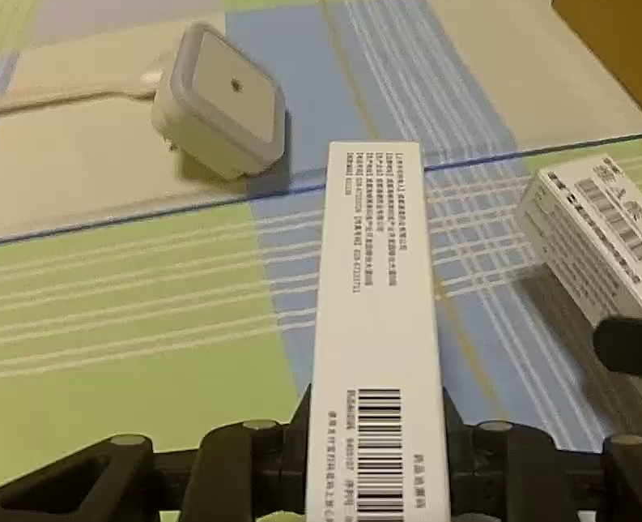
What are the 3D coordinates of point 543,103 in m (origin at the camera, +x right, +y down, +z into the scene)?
(0.131, -0.094, 0.335)

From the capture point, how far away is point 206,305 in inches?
9.71

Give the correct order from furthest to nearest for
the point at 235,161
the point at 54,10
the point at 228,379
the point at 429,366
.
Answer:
the point at 54,10 > the point at 235,161 > the point at 228,379 > the point at 429,366

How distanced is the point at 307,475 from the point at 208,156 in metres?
0.193

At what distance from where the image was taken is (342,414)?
0.105m

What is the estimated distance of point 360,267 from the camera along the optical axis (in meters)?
0.126

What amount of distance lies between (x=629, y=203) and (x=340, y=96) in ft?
0.602

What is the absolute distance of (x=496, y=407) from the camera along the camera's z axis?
0.717ft

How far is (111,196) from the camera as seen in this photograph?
28.3cm

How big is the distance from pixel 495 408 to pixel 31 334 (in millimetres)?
191

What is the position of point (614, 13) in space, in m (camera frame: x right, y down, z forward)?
(0.188, -0.162, 0.337)

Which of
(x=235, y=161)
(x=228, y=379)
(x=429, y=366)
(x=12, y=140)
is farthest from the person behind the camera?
(x=12, y=140)

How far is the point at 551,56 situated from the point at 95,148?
0.291 metres

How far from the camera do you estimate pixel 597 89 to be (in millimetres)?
348

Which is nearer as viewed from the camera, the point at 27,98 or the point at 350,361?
the point at 350,361

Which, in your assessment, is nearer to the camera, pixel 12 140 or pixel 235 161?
pixel 235 161

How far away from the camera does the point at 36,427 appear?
209 millimetres

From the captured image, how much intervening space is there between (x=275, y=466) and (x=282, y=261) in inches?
6.45

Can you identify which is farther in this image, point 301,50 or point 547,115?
point 301,50

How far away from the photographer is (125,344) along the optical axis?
0.769 ft

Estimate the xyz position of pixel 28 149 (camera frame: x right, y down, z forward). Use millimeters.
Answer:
(-162, -60, 303)

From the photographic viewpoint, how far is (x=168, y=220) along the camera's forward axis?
0.275 meters
